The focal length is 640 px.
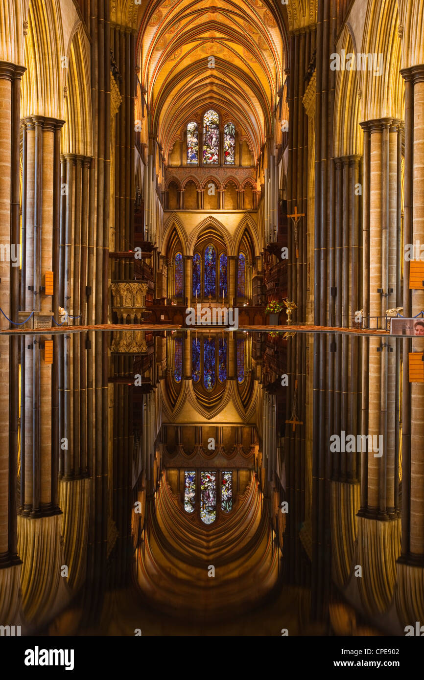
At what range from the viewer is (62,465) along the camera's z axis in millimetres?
2971

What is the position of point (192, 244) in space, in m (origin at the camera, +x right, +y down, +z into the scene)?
(-1.43, -7.02, 47.47)

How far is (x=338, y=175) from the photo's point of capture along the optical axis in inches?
780

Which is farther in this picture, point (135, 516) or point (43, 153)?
point (43, 153)

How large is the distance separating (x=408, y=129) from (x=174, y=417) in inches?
379

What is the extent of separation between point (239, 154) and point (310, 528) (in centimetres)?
4776

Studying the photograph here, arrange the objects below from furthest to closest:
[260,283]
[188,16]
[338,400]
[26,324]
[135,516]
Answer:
[260,283], [188,16], [26,324], [338,400], [135,516]

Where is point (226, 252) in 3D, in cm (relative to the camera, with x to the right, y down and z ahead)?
(114, -670, 4909)

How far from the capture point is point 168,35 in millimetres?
36688

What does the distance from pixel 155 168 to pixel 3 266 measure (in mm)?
30097

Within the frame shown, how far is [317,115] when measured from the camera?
67.7ft

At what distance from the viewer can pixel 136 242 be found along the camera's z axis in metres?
29.3

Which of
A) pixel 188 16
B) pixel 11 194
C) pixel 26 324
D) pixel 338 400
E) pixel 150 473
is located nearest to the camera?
pixel 150 473

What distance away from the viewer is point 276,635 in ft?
4.34

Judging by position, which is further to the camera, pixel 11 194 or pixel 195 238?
pixel 195 238

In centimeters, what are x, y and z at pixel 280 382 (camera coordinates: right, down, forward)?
(74, 45, 690)

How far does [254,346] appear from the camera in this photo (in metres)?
14.3

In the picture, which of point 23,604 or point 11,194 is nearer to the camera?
point 23,604

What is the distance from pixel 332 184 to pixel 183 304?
2894 cm

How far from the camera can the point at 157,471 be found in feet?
9.36

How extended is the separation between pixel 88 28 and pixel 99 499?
19.6 metres

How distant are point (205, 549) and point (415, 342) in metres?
9.17

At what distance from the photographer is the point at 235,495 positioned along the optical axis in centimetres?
246
